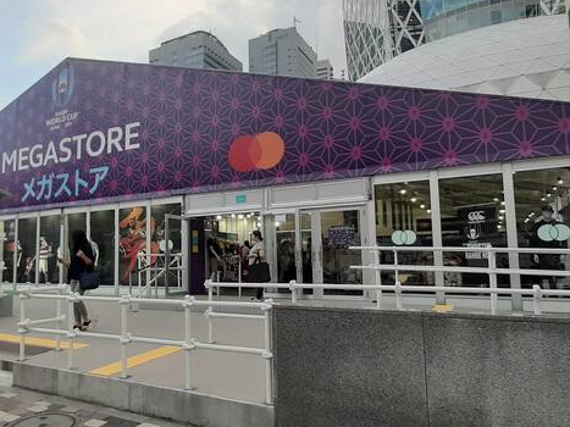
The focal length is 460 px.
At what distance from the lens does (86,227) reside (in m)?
14.9

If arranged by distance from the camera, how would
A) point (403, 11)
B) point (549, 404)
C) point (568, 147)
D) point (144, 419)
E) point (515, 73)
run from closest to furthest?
point (549, 404)
point (144, 419)
point (568, 147)
point (515, 73)
point (403, 11)

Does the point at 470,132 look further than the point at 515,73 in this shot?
No

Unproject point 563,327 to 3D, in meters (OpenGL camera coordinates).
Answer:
(1.89, -0.79, -3.50)

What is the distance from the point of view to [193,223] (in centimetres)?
1339

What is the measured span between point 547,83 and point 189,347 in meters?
35.6

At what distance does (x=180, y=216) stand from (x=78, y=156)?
5.30 m

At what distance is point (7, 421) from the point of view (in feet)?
14.4

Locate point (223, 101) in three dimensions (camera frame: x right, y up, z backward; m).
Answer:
(-1.75, 3.14, -12.90)

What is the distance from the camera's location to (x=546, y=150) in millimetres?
9496

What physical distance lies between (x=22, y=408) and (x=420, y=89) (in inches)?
370

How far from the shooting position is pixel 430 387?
3.76 m

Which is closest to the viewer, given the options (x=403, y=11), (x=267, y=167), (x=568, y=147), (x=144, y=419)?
(x=144, y=419)

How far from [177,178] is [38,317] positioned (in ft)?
18.9

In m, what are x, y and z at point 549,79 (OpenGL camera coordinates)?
(17.23, 8.84, -33.71)

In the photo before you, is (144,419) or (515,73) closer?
(144,419)

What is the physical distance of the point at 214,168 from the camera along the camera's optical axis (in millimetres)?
12885

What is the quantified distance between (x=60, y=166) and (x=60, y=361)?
40.0ft

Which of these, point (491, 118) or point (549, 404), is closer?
point (549, 404)

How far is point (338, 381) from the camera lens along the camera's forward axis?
4.01 meters

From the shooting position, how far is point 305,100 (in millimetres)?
11705

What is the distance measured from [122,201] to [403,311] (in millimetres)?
12206

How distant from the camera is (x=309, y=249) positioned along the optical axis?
1151cm
